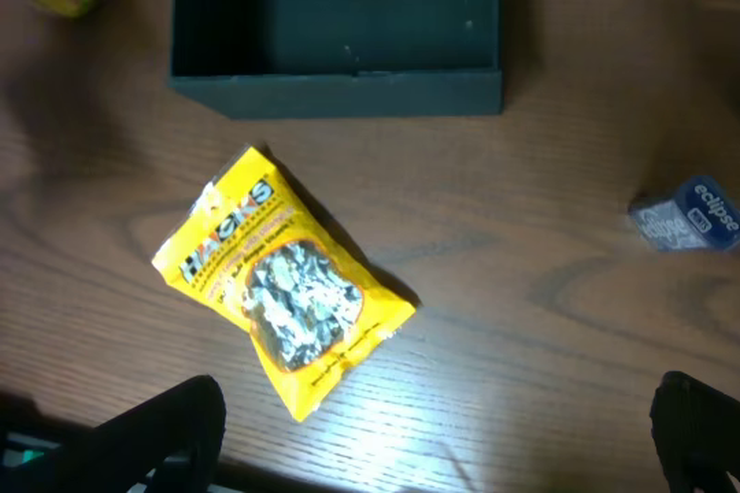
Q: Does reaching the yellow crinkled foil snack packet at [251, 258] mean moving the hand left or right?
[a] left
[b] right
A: [a]
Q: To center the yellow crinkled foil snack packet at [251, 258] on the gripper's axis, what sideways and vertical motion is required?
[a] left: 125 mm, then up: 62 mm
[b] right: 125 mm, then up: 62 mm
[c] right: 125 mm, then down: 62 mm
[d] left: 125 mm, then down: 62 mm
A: [d]
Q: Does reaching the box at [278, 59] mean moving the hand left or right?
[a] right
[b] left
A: [b]
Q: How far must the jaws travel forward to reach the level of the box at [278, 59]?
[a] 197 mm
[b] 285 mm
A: [b]
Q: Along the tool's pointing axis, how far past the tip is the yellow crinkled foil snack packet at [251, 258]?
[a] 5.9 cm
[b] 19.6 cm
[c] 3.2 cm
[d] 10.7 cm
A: [b]
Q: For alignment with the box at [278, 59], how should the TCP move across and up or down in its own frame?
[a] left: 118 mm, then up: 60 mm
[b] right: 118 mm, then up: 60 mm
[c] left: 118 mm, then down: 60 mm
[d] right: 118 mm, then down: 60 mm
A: [a]
